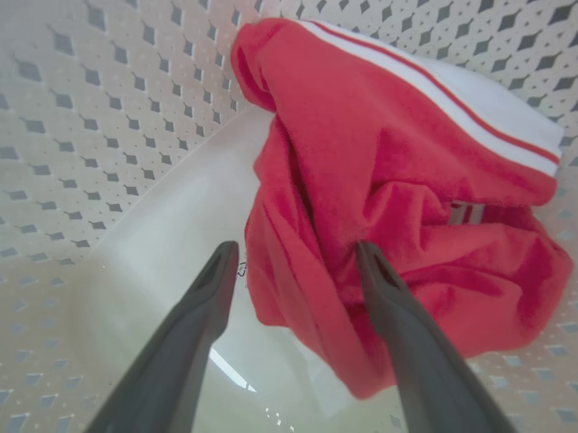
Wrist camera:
(1) What's the depth of pixel <263, 14> in this frame? Answer in a sentence.
Solution: That's 137 millimetres.
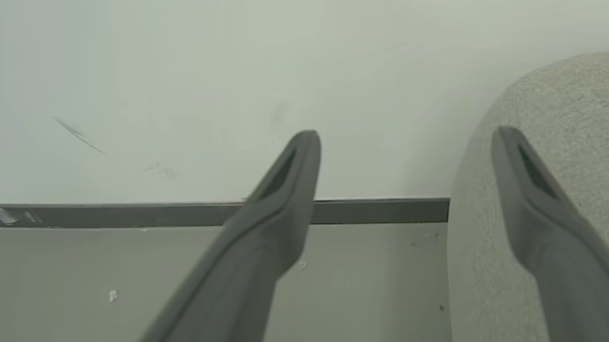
(2) What's the depth of pixel <106, 196> in this frame? Answer in a sentence.
Solution: That's 653 millimetres.
